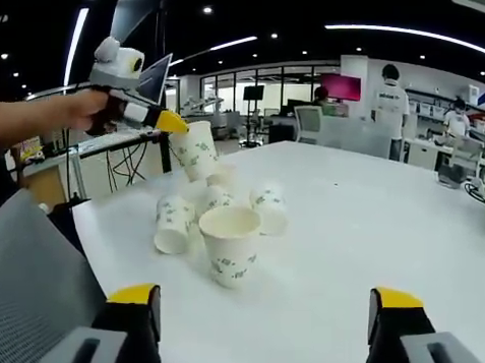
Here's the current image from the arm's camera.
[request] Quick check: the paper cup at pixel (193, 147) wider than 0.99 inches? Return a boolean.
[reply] true
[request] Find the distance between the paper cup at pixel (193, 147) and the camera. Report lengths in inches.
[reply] 11.7 inches
